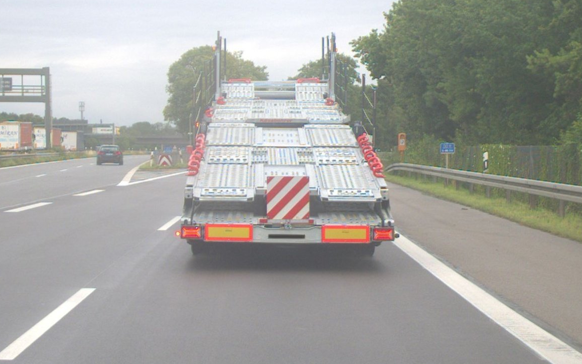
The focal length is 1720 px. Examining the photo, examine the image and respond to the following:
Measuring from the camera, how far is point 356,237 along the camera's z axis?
19.5m

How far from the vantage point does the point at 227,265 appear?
19774 mm

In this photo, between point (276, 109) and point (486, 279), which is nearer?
point (486, 279)

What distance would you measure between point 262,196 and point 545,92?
151 ft

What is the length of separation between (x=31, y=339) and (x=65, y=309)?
2.22m

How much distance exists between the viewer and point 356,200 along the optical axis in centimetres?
1959

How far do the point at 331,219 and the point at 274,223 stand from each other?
2.15 feet

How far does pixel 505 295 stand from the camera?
55.7 ft

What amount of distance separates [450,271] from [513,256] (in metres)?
3.04

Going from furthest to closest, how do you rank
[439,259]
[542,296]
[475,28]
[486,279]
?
[475,28], [439,259], [486,279], [542,296]

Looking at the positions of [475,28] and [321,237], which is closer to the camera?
[321,237]

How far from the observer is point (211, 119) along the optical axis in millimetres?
26123

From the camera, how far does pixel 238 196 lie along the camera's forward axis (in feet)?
64.6

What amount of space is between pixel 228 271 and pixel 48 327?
5.79 metres

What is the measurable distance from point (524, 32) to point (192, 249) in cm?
4468

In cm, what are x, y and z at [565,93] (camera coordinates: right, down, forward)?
(1054, -339, 6638)

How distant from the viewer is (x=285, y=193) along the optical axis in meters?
19.4

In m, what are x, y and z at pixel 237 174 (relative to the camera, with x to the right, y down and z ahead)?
(-0.66, -0.10, 21.24)

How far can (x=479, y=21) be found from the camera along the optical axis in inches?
2778

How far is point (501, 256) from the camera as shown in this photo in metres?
22.8

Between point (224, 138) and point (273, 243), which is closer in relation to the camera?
point (273, 243)

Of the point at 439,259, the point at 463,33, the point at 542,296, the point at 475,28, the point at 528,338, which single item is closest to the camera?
the point at 528,338

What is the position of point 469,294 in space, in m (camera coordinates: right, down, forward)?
(1.77, 1.11, 17.07)
